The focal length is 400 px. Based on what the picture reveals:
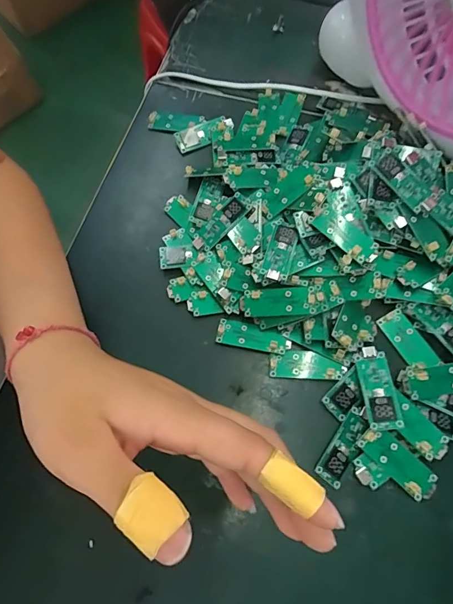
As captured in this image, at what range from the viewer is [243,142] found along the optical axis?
326 millimetres

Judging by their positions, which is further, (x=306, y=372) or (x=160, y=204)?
(x=160, y=204)

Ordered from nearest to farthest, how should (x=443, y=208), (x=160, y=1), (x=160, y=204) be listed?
(x=443, y=208) → (x=160, y=204) → (x=160, y=1)

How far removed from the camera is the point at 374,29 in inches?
11.37

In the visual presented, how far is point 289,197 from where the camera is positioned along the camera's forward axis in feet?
0.95

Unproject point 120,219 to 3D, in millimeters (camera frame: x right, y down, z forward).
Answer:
(-85, -67, 317)

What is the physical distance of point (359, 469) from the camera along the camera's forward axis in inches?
9.78

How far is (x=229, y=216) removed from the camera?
0.961 feet

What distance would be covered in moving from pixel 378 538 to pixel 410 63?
1.115 feet

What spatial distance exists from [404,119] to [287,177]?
97 mm

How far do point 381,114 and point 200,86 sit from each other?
0.531 feet

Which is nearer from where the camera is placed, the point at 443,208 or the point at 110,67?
the point at 443,208

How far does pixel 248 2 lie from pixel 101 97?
1281 millimetres

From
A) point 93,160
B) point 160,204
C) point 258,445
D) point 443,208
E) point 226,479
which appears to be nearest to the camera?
point 258,445

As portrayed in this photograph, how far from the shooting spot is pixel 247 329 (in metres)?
0.28

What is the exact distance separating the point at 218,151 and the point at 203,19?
0.18 metres

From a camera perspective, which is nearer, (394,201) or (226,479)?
(226,479)

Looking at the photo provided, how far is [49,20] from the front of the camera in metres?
1.33

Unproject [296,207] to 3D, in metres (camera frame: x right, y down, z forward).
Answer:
(0.050, -0.068, 0.287)

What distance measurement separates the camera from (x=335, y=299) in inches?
10.53

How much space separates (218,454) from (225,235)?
174 millimetres

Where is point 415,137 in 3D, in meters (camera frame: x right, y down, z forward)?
(0.137, -0.119, 0.290)

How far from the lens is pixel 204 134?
1.114 ft
